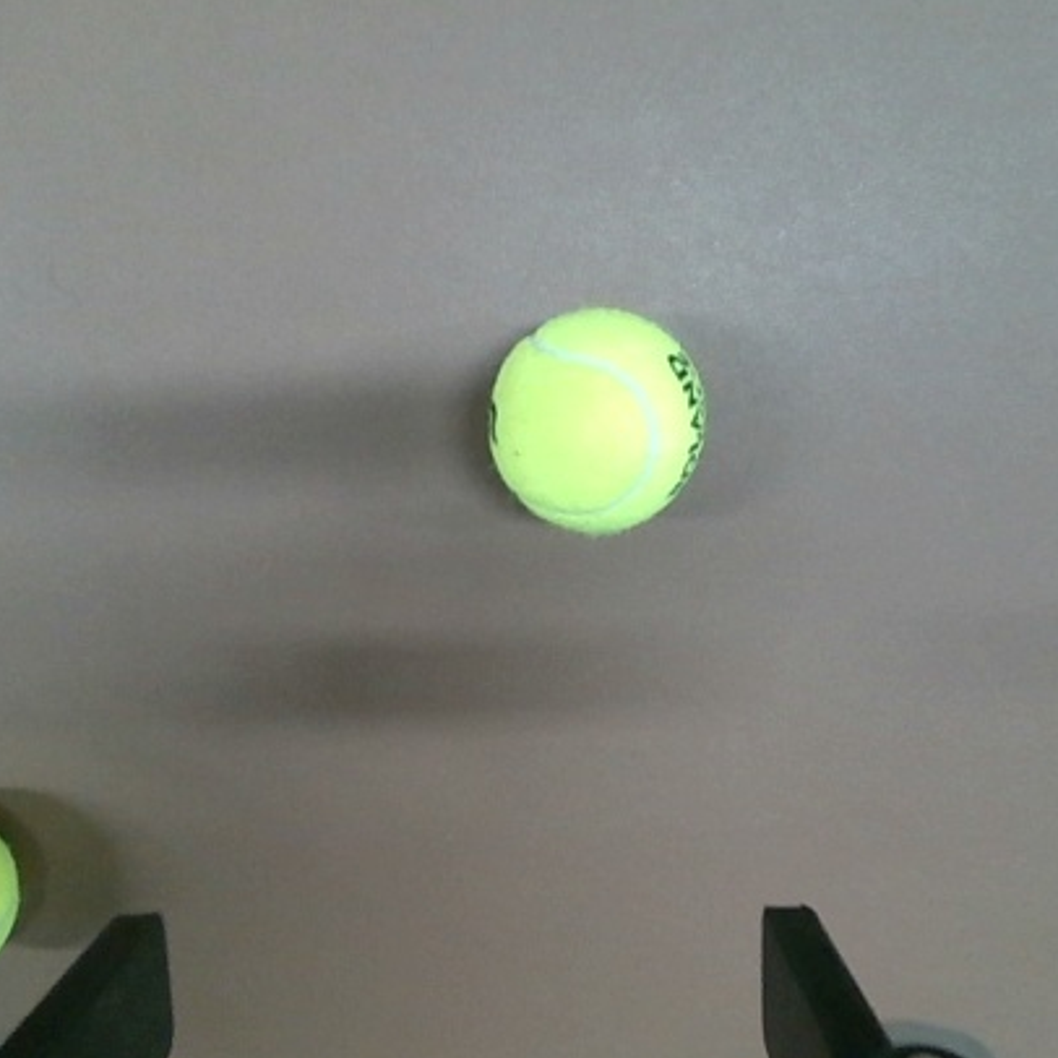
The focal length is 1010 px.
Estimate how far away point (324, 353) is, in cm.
34.1
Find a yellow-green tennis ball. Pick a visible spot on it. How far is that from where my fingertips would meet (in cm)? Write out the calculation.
Where the fingertips would meet: at (465, 929), depth ≈ 16.4 cm
Yellow-green tennis ball: at (598, 400), depth ≈ 28.5 cm
Ahead = object depth - fingertip depth = 28.5 - 16.4 = 12.1 cm
Right of the fingertips ≈ 2.9 cm
Down from the fingertips ≈ -10.5 cm
Straight-line distance = sqrt(ahead^2 + right^2 + down^2) = sqrt(12.1^2 + 2.9^2 + (-10.5)^2) = 16.3 cm
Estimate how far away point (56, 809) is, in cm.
38.3
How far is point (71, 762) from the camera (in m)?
0.378
